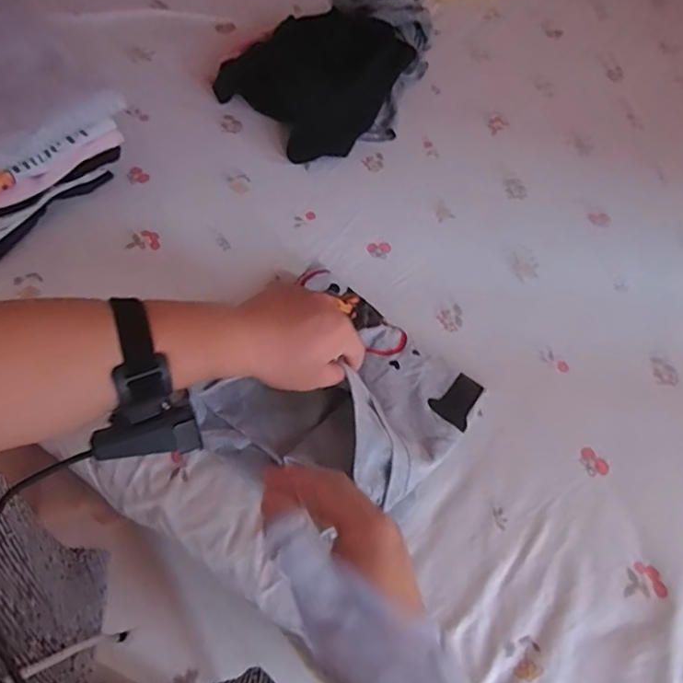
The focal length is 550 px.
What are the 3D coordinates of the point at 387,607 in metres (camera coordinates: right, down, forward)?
(0.022, 0.138, 0.291)

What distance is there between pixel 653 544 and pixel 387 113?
1.890ft

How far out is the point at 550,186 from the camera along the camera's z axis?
0.751m

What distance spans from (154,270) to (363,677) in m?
0.464

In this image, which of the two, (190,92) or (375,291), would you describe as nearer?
(375,291)

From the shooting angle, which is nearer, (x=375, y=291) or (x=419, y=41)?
(x=375, y=291)

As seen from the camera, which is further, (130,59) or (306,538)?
(130,59)

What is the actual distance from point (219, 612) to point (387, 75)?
3.159 feet

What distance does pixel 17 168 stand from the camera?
0.522 meters

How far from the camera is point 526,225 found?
71.2 cm

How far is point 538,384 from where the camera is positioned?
0.598 metres

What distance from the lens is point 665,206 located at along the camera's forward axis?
29.82 inches

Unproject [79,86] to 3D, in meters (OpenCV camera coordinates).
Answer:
(-0.286, -0.278, 0.574)

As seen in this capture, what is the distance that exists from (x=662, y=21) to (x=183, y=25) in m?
0.743

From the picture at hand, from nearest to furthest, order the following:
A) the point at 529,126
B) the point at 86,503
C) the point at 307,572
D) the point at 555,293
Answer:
the point at 307,572
the point at 555,293
the point at 529,126
the point at 86,503

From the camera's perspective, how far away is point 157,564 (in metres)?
1.010

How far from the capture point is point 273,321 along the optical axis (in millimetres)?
397

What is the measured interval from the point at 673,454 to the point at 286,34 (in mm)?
683

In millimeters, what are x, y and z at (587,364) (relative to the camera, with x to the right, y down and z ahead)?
(257, 25, 616)

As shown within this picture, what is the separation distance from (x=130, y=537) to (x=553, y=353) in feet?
2.610

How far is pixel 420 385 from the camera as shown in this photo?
548 millimetres

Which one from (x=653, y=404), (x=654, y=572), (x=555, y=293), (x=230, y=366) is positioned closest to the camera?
(x=230, y=366)

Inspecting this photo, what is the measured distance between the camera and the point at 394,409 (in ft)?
1.736
